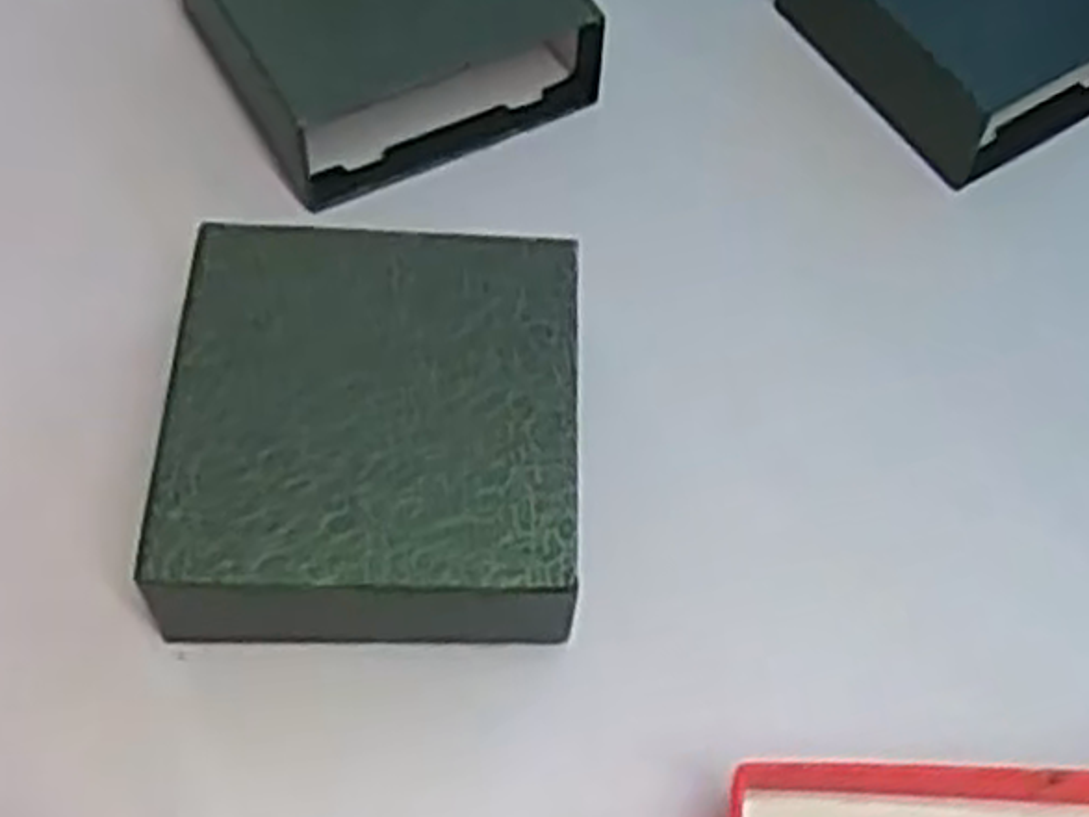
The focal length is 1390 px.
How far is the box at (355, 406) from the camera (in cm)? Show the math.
Opposite edges: (157, 436), (577, 436)
Physical size ≈ 9.8 cm
Size in pixels = 577 − 157 = 420 px
Distance = focal length × physical size / size in pixels = 1390 × 9.8 / 420 = 32.4 cm
